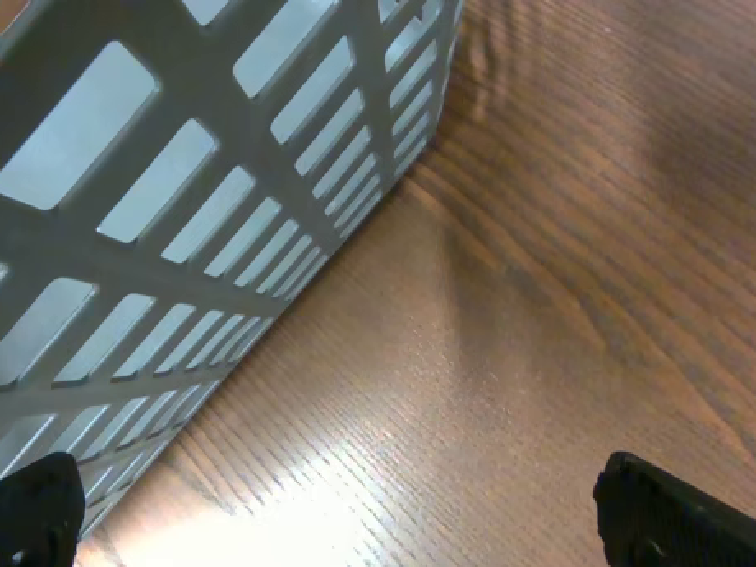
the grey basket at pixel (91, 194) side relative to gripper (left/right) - Left
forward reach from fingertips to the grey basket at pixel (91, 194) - 2.0 centimeters
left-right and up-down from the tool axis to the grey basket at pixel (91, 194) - 4.1 centimeters left, then 4.7 centimeters up
